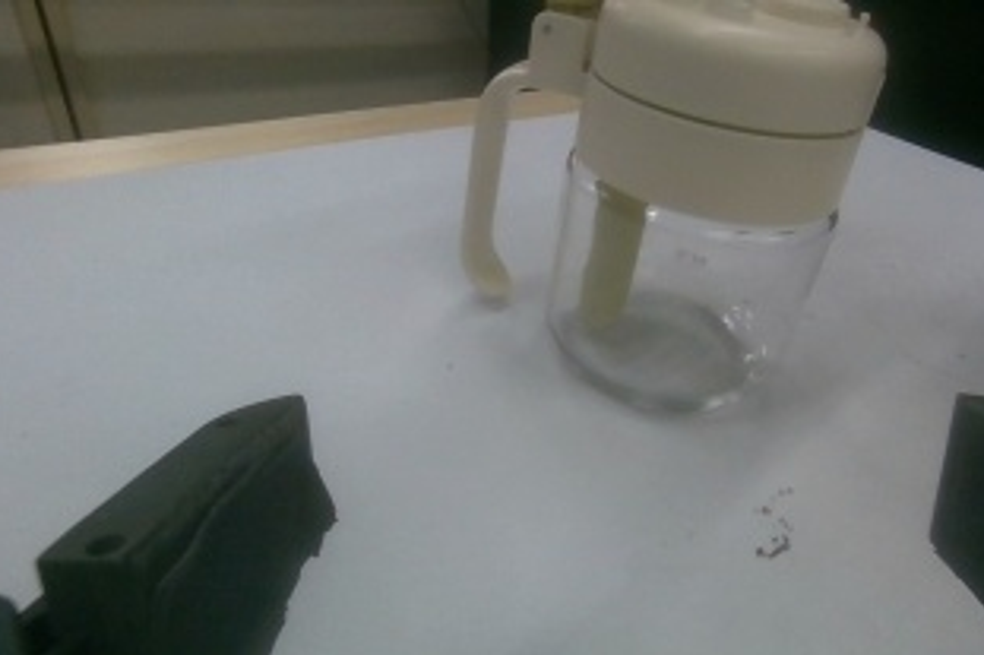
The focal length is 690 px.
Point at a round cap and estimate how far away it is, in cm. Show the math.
Location: (764, 68)
Edge pixels: (593, 68), (884, 68)
Apparent span = 884 - 593 = 291 px
Real span ≈ 7.4 cm
Distance from the camera = focal length * real span / apparent span = 690 * 7.4 / 291 = 17.5 cm
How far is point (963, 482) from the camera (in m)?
0.074
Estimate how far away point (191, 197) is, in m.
0.295
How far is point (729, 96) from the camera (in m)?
0.165
